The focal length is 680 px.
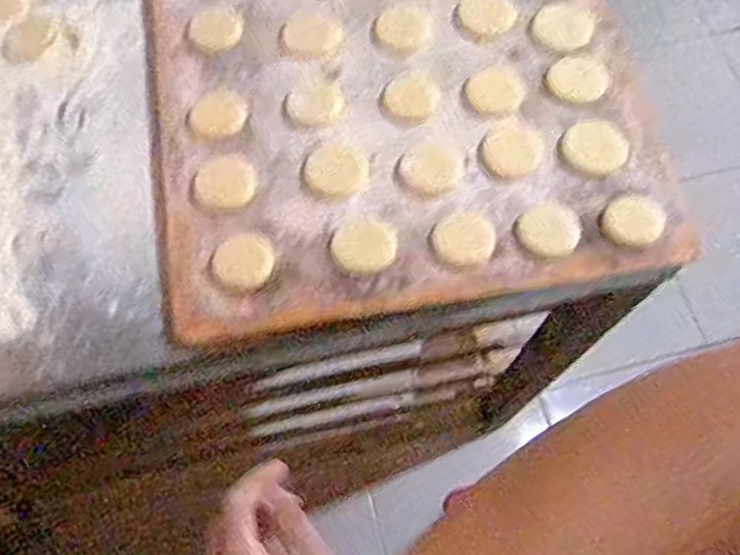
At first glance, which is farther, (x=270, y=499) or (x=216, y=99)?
(x=216, y=99)

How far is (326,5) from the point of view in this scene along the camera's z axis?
664mm

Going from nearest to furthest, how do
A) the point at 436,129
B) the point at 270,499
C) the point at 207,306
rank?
the point at 270,499
the point at 207,306
the point at 436,129

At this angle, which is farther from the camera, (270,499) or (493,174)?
(493,174)

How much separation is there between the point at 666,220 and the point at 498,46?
22.1 cm

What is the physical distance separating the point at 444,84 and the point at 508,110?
0.063 meters

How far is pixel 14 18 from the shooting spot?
690mm

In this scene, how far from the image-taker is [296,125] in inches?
23.90

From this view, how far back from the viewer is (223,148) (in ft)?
1.969

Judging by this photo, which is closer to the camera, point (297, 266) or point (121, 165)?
point (297, 266)

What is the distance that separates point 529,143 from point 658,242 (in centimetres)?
13.7

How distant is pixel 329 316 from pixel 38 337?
23.8 cm

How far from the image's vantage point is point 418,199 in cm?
57.8

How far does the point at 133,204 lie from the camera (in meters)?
0.608

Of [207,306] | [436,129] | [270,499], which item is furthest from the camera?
[436,129]

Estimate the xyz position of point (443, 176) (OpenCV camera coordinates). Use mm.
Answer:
(63, -87, 585)

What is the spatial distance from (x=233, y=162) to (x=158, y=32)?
0.181 m

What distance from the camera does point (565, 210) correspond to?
1.883 ft

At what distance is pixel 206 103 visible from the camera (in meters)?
0.619

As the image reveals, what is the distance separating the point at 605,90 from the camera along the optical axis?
2.043 feet

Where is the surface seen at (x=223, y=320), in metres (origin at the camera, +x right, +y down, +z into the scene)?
(-0.118, 0.034, 0.545)

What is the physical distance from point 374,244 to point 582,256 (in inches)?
6.72

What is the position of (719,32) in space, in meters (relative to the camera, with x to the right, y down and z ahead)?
(1.015, -0.711, 1.988)
